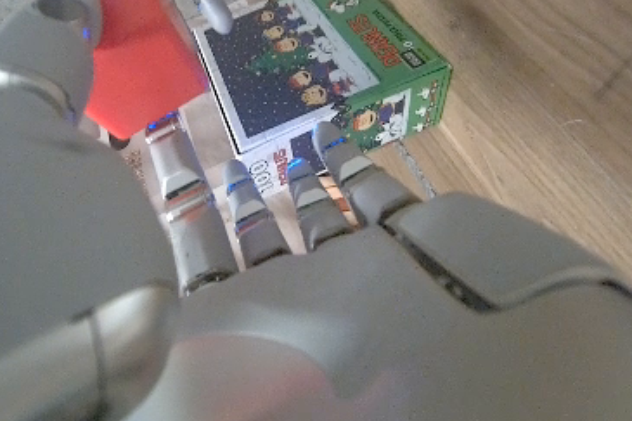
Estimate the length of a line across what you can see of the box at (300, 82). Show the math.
Physical size: about 14.9 cm
Edge pixels: (223, 113), (420, 36)
Size in the image = sqrt((420 - 223)^2 + (113 - 36)^2) = 212 px
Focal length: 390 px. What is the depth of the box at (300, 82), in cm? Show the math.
Distance = focal length * physical size / size in the image = 390 * 14.9 / 212 = 27.4 cm
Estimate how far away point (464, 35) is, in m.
0.234
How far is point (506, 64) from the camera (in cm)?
21.1
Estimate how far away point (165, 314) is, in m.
0.046
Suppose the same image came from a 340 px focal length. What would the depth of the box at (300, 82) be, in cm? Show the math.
Distance = focal length * physical size / size in the image = 340 * 14.9 / 212 = 23.9 cm
